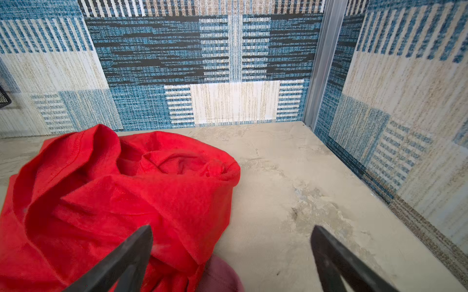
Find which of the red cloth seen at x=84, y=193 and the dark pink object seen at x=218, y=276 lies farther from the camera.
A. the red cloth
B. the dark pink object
B
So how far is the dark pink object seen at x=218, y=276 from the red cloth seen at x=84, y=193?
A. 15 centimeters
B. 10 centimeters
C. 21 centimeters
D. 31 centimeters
A
